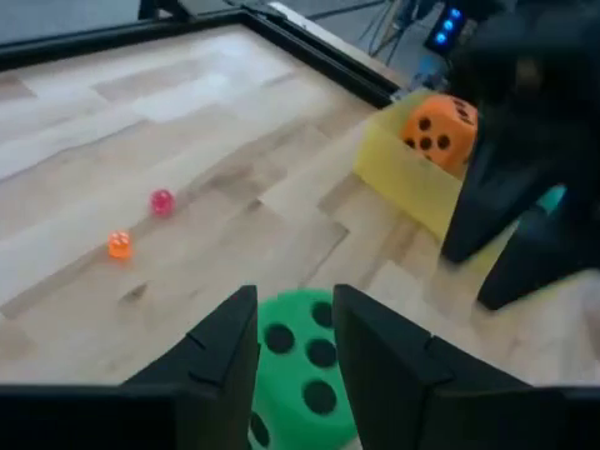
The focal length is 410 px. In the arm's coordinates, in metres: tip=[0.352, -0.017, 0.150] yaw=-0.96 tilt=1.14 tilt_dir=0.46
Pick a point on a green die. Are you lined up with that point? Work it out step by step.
Green die: pixel (303, 420)
Spot straight below the gripper: below the picture
Gap right in the picture ≈ 0.039 m
Gap up in the picture ≈ 0.002 m
Picture right, in the arm's axes = (cos(yaw), sin(yaw)) = (cos(-0.96), sin(-0.96)) = (0.574, -0.819)
Picture up, in the arm's axes = (-sin(yaw), cos(yaw)) = (0.819, 0.574)
Move = gap right * picture right + gap up * picture up = 0.039 * (0.574, -0.819) + 0.002 * (0.819, 0.574) = (0.024, -0.031) m
Goal = tip + move = (0.352, -0.017) + (0.024, -0.031) = (0.376, -0.048) m
Distance to move = sqrt(0.024^2 + (-0.031)^2) = 0.039 m
Lined up (within 0.02 m)? 0.039 >= 0.02, so no
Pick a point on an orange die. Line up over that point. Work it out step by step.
Orange die: pixel (120, 250)
Spot straight below the gripper: below the picture
Gap right in the picture ≈ -0.066 m
Gap up in the picture ≈ 0.131 m
Picture right, in the arm's axes = (cos(yaw), sin(yaw)) = (cos(-0.96), sin(-0.96)) = (0.574, -0.819)
Picture up, in the arm's axes = (-sin(yaw), cos(yaw)) = (0.819, 0.574)
Move = gap right * picture right + gap up * picture up = -0.066 * (0.574, -0.819) + 0.131 * (0.819, 0.574) = (0.069, 0.129) m
Goal = tip + move = (0.352, -0.017) + (0.069, 0.129) = (0.421, 0.112) m
Distance to move = sqrt(0.069^2 + 0.129^2) = 0.146 m
Lined up already (within 0.02 m)? 0.146 >= 0.02, so no
